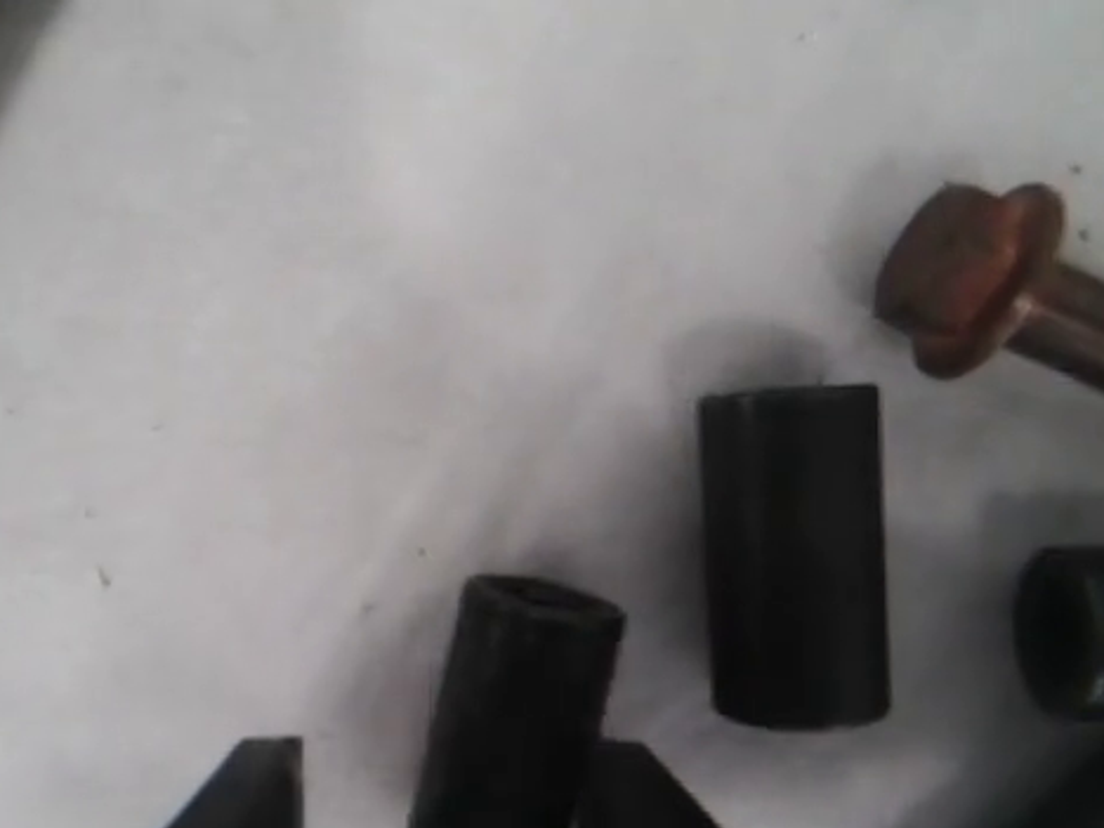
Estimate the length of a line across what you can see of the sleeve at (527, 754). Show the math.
Physical span ≈ 1.6 cm
Opposite edges: (427, 729), (587, 769)
Span in pixels = √((587 - 427)² + (769 - 729)²) = 165 px
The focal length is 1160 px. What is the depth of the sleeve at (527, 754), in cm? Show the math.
Depth = focal length × physical span / span in pixels = 1160 × 1.6 / 165 = 11.2 cm
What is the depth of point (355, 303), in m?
0.13
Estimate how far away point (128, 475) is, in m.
0.13
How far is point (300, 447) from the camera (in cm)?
12.9
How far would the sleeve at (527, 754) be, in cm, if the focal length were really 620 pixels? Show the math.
Depth = focal length × physical span / span in pixels = 620 × 1.6 / 165 = 6.0 cm
